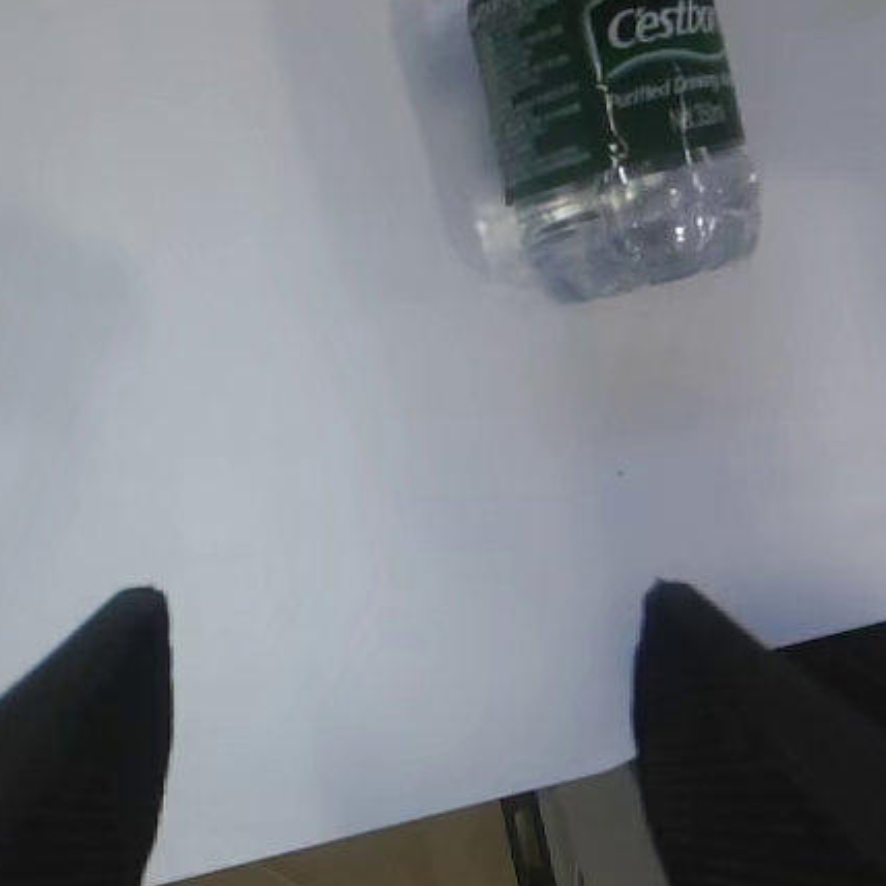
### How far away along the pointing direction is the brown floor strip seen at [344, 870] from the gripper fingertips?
About 14.7 cm, forward only.

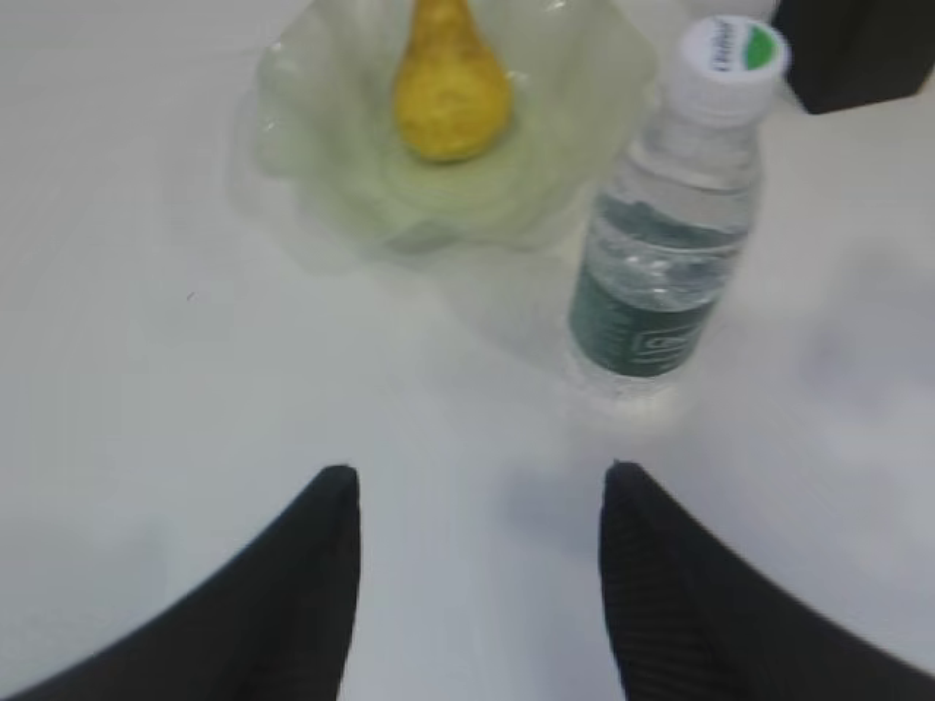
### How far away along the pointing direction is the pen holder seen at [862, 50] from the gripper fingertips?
About 32.8 cm, forward only.

